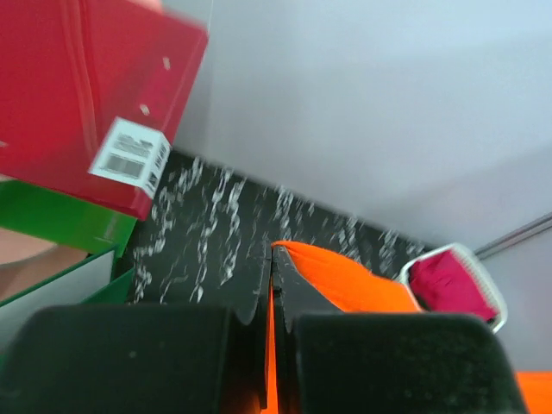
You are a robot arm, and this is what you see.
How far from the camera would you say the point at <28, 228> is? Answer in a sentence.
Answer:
The range from the camera to the point at <28, 228> is 14.8 inches.
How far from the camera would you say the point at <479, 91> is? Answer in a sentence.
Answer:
The range from the camera to the point at <479, 91> is 24.7 inches.
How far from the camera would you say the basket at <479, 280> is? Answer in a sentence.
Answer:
The range from the camera to the basket at <479, 280> is 37.9 inches.
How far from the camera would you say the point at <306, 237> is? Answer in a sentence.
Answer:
The range from the camera to the point at <306, 237> is 33.3 inches.
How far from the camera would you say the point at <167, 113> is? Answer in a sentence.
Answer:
The range from the camera to the point at <167, 113> is 13.6 inches.
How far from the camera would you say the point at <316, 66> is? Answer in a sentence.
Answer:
The range from the camera to the point at <316, 66> is 24.3 inches.
